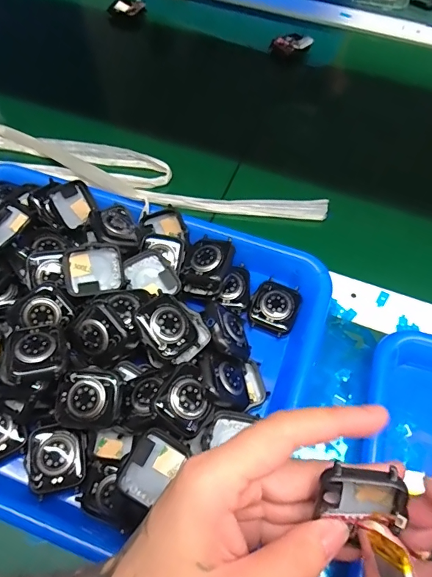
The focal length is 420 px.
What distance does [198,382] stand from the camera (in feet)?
0.910

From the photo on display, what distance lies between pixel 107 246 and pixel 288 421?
19.7cm

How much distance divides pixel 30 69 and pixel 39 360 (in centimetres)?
131.8

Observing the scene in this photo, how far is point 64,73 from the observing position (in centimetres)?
146.6

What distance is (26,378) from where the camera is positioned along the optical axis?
0.266 m

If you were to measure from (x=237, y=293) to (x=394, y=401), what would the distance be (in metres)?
0.142

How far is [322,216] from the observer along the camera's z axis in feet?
1.306

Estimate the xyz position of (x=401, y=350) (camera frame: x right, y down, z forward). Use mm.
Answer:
(136, 46, 309)

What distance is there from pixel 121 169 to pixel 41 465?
0.286 m

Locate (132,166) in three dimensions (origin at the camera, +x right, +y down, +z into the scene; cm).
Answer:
(-8.6, -12.5, 43.1)

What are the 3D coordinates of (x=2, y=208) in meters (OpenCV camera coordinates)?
(-0.176, -0.066, 0.345)

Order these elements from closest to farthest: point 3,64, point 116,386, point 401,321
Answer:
point 116,386 → point 401,321 → point 3,64

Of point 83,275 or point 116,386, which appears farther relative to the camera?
point 83,275

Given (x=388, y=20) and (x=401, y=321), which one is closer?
(x=401, y=321)

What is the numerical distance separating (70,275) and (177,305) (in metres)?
0.085

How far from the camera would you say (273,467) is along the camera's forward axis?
0.175 m

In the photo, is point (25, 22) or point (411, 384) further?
point (25, 22)

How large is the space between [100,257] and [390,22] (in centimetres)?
52.4

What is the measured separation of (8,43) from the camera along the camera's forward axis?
3.767ft

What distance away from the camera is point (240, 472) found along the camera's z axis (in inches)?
6.77

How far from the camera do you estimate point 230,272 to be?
34.9 centimetres

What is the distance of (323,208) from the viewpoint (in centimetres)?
39.6

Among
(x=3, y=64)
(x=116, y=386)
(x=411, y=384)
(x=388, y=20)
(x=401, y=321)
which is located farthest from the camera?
(x=3, y=64)
